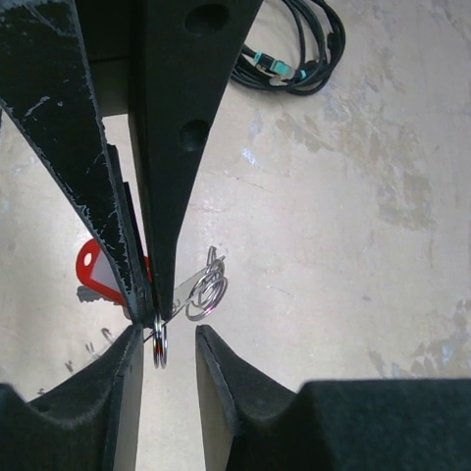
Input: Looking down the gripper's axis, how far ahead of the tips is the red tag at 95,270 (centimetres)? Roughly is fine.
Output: 4 cm
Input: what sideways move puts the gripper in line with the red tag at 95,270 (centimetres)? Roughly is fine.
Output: 3 cm to the left
